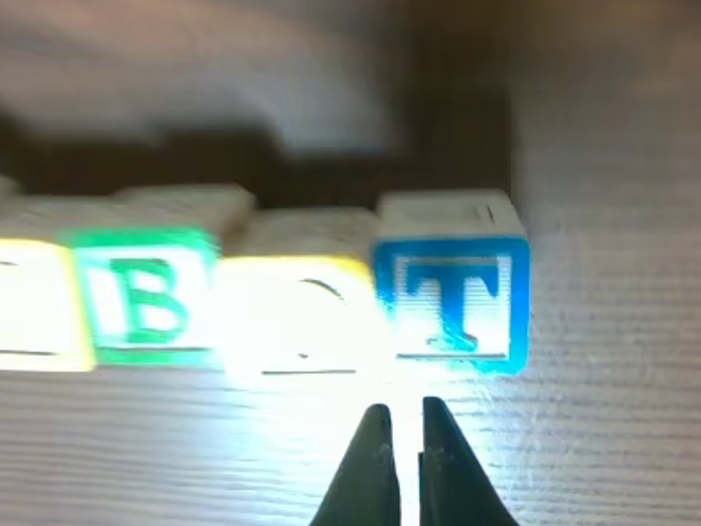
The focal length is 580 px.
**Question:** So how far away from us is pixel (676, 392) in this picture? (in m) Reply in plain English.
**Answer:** It's 0.146 m away.

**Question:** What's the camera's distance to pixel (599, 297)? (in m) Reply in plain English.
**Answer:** It's about 0.139 m away.

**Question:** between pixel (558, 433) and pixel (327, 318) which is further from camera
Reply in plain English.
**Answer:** Pixel (558, 433), I'd say.

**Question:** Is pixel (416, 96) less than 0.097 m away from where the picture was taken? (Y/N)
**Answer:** N.

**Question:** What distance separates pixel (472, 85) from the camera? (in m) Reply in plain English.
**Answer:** 0.125 m from the camera.

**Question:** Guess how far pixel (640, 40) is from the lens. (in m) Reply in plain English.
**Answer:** I'd say 0.117 m.

